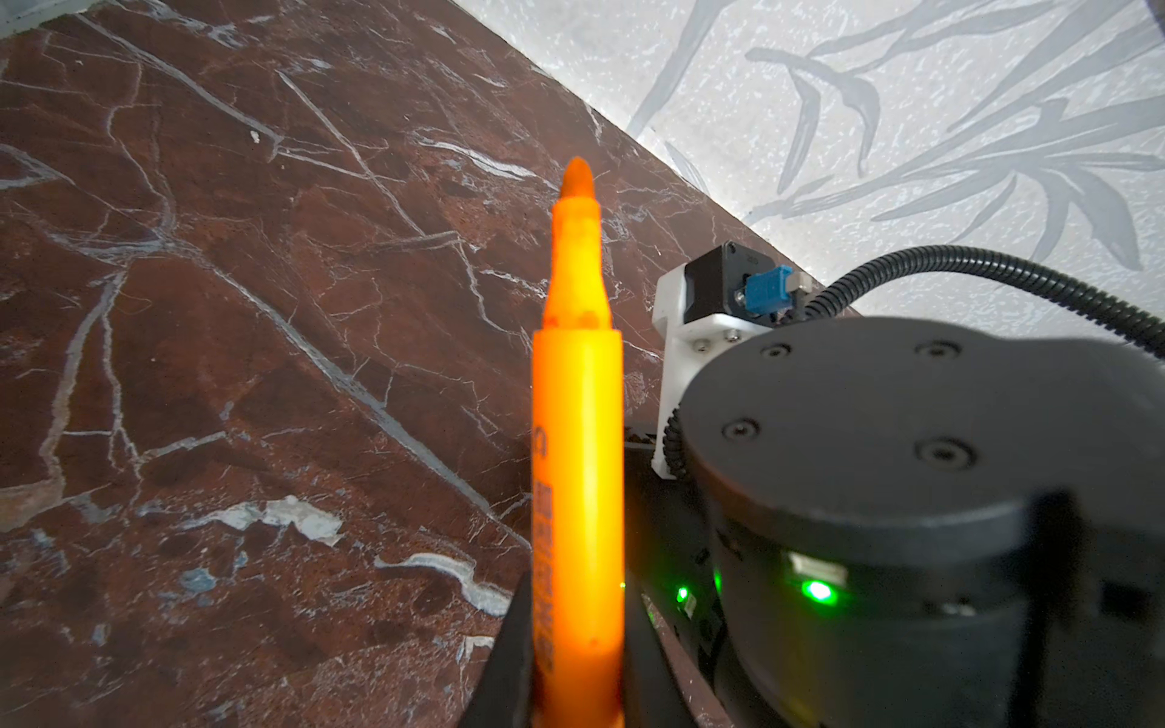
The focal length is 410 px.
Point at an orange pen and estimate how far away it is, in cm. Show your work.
Position in the image: (576, 443)
Edge pixels: (532, 443), (623, 442)
Span in pixels = √((623 − 532)² + (443 − 442)²) = 91 px
Actual span ≈ 1.4 cm
Depth = focal length × actual span ÷ span in pixels = 410 × 1.4 ÷ 91 = 6.3 cm
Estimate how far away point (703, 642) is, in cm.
12.9
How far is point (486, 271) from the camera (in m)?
0.293
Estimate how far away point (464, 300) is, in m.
0.273
